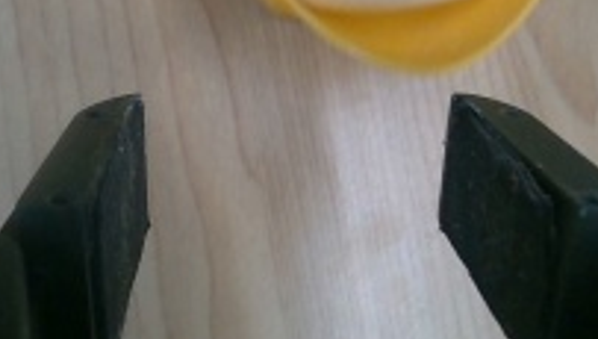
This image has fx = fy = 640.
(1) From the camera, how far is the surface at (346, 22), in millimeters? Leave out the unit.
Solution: 127
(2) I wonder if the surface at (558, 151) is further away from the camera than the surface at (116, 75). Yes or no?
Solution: no
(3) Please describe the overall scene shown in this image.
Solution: Two dark gripper fingers extend into view from the left and right sides above a pale, wood-grained surface. Part of a yellow, rounded object, possibly a dish or bowl, appears at the top edge, and the surface between the fingers is empty.
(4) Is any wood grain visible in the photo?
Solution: Yes, it is visible.
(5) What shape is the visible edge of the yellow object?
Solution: The visible edge of the yellow object is curved, like part of a circle or an oval.
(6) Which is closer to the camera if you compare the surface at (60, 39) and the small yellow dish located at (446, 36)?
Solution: small yellow dish located at (446, 36)
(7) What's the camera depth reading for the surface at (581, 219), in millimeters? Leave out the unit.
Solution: 71
